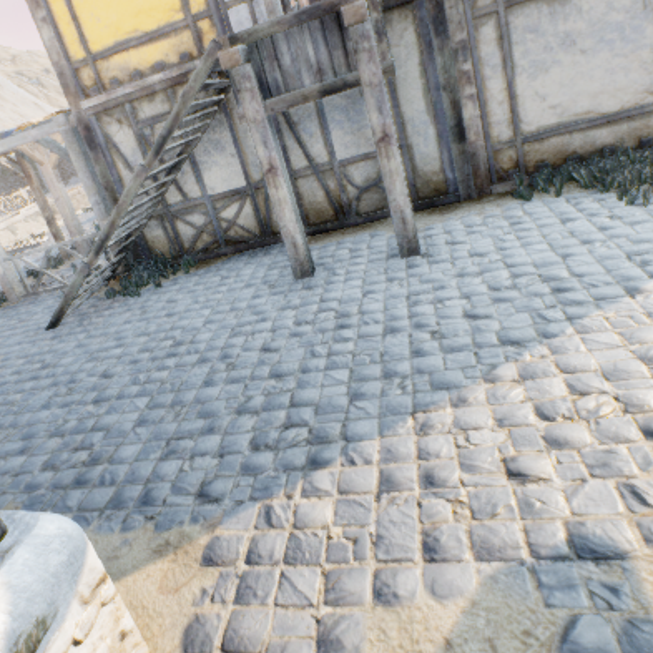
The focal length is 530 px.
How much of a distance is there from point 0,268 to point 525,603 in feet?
34.8

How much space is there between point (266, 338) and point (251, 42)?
3.33m

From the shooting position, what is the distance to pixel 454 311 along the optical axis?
5.20 meters

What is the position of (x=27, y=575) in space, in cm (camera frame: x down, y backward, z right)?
(101, -209, -122)

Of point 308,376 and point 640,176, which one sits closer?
point 308,376

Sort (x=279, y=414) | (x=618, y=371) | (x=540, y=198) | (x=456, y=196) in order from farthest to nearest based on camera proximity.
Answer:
1. (x=456, y=196)
2. (x=540, y=198)
3. (x=279, y=414)
4. (x=618, y=371)

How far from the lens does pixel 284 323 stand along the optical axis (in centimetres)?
592

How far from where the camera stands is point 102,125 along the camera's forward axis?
8155 millimetres

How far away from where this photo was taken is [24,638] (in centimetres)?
201

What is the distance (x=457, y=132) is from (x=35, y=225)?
103ft

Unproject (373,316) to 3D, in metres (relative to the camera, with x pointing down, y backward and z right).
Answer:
(-0.12, -5.52, 0.44)

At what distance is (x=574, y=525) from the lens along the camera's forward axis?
2.91 m

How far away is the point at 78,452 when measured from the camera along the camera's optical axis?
180 inches

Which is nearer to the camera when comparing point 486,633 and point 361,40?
point 486,633

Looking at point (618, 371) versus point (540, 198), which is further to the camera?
point (540, 198)

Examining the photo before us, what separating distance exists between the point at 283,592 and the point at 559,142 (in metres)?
7.12

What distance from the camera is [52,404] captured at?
5.55 m

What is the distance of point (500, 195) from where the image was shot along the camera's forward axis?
798 cm

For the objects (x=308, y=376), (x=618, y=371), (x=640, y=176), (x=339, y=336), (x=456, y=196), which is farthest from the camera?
(x=456, y=196)

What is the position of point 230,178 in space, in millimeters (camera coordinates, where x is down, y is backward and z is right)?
(-2418, -8371, -1594)

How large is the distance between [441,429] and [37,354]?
5854mm

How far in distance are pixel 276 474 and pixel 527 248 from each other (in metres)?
3.90

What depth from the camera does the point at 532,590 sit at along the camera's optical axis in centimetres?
265
